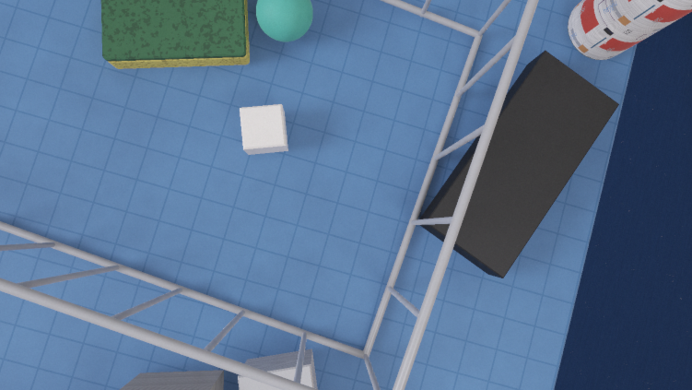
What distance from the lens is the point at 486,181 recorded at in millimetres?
395

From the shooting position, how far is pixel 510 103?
1.311 feet

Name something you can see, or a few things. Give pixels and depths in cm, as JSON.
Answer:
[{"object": "ball", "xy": [284, 12], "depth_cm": 39.3}, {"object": "cube", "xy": [263, 129], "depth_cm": 39.8}, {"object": "sponge", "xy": [174, 17], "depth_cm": 40.5}]

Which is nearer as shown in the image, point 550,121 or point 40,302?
point 40,302

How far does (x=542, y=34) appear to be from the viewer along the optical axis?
1.455ft

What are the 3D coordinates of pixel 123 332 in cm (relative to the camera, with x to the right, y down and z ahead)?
(-10.9, 6.7, 27.2)

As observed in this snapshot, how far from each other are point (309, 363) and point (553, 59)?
283 millimetres

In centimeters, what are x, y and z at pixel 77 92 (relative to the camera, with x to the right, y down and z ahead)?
(-20.5, -7.8, 42.4)

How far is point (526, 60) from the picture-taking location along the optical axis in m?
0.44

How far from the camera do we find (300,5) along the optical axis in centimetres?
39.7

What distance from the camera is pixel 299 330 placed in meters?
0.41

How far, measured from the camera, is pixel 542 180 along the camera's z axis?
1.303 feet

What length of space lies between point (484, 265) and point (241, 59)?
0.24 m

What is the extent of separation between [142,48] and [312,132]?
0.453 ft

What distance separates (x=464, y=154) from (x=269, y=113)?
0.16 m

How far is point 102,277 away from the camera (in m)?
0.42
